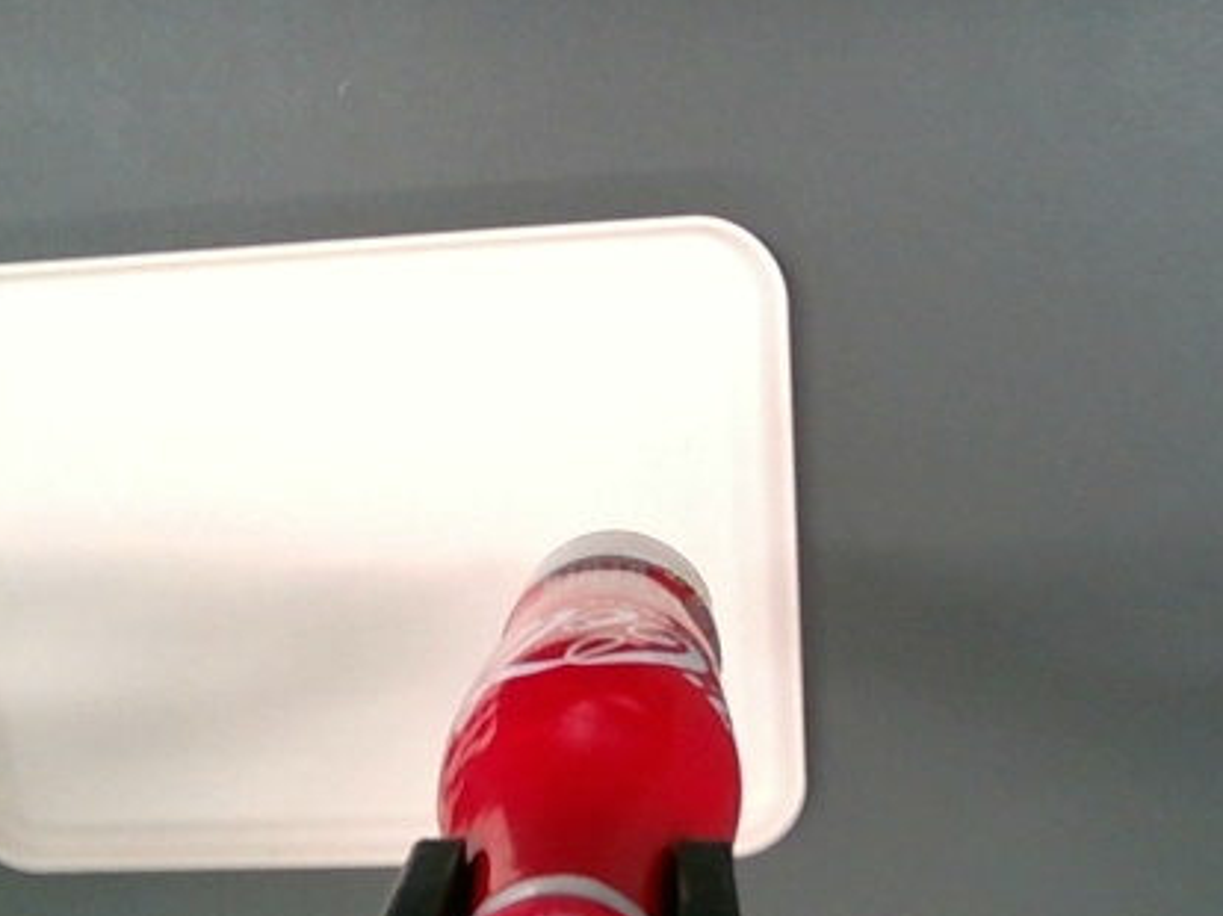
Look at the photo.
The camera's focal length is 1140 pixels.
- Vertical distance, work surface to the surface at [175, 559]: 0 centimetres.
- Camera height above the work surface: 45 centimetres.
